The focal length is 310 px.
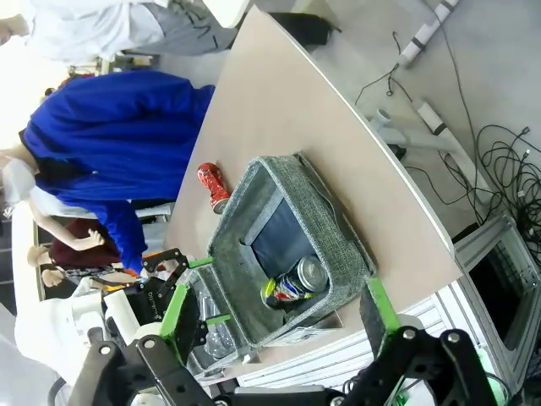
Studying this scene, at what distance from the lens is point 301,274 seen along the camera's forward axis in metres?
0.452

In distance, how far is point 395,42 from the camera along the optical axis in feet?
3.935

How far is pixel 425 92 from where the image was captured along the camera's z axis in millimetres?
1132

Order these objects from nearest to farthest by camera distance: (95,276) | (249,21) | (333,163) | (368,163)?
(368,163) → (333,163) → (249,21) → (95,276)

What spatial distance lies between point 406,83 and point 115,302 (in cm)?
135.8

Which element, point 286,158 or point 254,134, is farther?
point 254,134

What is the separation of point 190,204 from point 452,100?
42.23 inches

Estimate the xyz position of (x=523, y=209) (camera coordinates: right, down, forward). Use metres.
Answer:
(0.914, 0.002, 0.843)

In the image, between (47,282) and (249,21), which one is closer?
(249,21)

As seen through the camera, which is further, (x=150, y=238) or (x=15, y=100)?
(x=15, y=100)

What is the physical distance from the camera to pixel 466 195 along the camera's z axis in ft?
3.439

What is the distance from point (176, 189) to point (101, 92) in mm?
401

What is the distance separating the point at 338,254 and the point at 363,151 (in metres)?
0.136

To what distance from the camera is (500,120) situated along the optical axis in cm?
88.7

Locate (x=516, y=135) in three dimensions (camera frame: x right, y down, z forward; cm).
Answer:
(89.5, -26.7, 84.3)

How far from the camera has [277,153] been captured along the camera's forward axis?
0.525m

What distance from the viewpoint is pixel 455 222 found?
110.2cm

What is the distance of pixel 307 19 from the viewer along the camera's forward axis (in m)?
1.364

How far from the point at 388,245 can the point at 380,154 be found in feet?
0.381

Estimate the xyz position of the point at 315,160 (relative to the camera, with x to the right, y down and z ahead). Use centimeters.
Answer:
(6.7, -7.3, 45.6)

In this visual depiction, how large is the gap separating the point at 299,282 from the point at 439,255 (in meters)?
0.215

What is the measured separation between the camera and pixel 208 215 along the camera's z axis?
795 millimetres

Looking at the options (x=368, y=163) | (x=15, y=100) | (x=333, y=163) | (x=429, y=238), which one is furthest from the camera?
(x=15, y=100)
